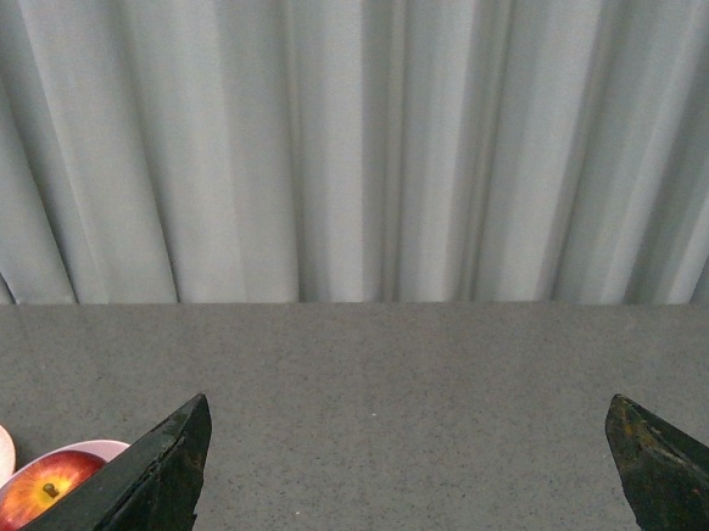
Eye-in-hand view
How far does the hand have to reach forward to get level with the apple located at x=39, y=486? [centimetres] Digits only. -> 15.5
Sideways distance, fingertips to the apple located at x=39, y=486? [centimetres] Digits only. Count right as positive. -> -23.9
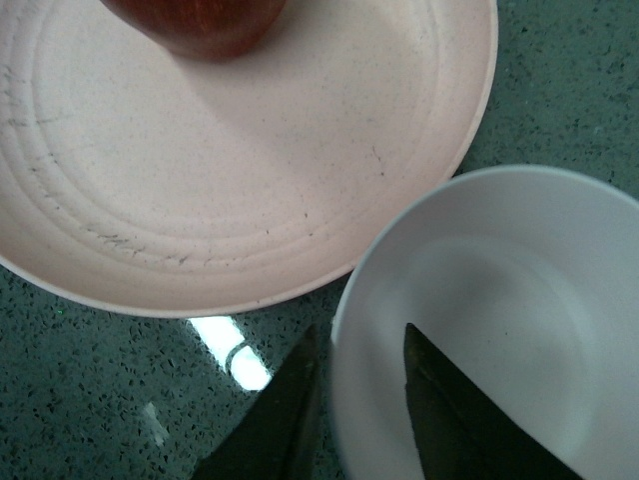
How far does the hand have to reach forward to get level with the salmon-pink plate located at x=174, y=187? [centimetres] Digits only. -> 7.8
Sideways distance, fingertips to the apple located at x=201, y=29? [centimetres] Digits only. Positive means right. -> -5.0
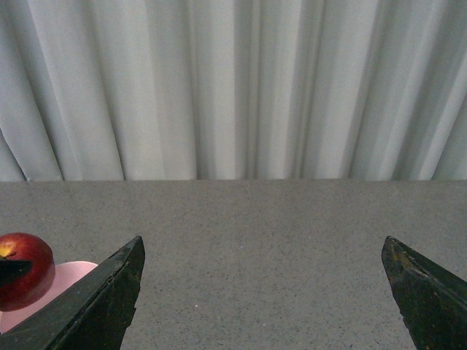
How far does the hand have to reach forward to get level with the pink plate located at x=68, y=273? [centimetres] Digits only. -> 20.5
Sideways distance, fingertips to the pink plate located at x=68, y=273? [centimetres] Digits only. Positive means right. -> -23.9
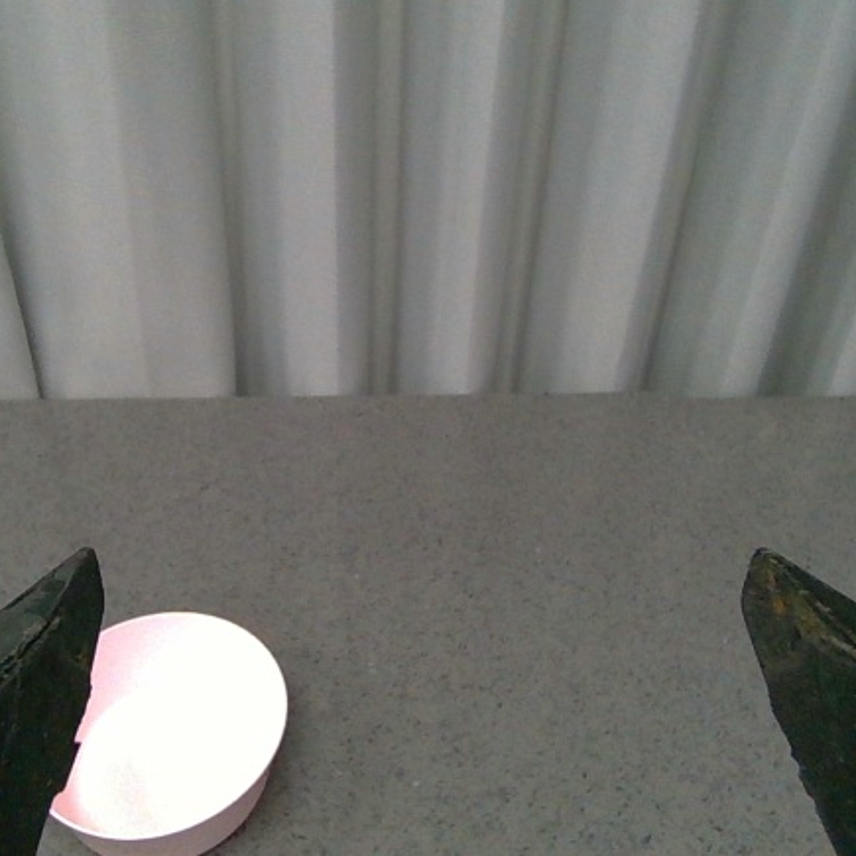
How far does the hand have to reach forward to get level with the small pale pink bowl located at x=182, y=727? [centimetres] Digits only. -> 19.1
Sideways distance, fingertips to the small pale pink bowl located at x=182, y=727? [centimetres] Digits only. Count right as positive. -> -9.4
